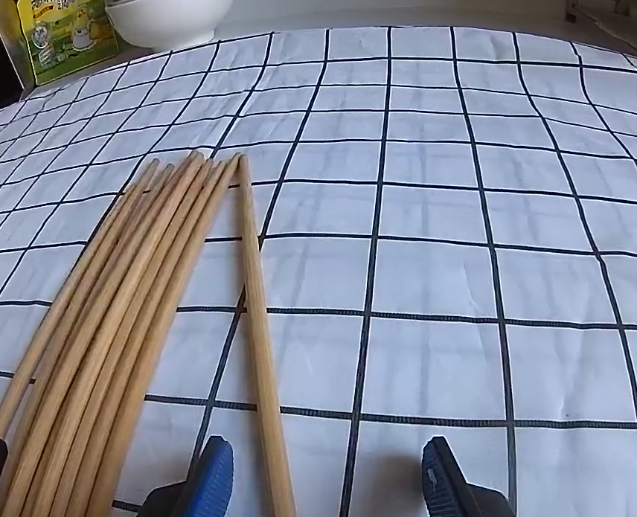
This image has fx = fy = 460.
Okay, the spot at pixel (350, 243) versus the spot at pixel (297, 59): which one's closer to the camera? The spot at pixel (350, 243)
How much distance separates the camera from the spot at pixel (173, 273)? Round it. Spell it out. Eighteen centimetres
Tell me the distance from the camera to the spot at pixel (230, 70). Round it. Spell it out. Thirty-four centimetres
